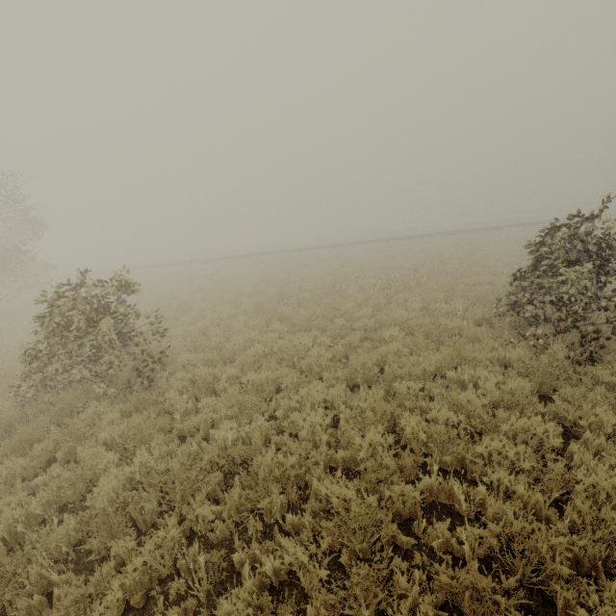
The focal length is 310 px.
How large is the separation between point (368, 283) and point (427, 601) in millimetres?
12873

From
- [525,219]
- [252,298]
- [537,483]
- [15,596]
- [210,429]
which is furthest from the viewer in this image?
[525,219]

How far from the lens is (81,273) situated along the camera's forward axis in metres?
6.79

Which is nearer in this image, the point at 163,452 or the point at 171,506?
the point at 171,506

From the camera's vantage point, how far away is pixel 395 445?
5.10m

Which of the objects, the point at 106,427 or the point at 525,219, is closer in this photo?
the point at 106,427

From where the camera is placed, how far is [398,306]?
11.0 meters

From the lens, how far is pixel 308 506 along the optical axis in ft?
12.7

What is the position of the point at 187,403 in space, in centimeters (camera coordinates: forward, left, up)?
(696, 273, -216)

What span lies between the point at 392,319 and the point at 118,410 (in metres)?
7.07

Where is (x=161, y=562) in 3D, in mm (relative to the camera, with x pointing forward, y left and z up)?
(3494, 1665, -2888)

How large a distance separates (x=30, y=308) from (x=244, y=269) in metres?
13.2

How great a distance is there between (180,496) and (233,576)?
1.31 metres

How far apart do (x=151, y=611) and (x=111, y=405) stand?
4.60 meters

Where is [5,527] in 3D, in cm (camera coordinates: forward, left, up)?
(401, 394, -286)

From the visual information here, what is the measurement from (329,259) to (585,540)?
73.6 feet

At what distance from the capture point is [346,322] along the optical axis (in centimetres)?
961

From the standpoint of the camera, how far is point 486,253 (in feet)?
64.1

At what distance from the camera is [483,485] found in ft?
12.9

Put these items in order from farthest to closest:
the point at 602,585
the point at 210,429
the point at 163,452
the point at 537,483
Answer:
the point at 210,429 → the point at 163,452 → the point at 537,483 → the point at 602,585

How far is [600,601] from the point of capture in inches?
105

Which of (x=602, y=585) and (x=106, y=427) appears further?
(x=106, y=427)

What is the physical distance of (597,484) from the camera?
3.65 metres
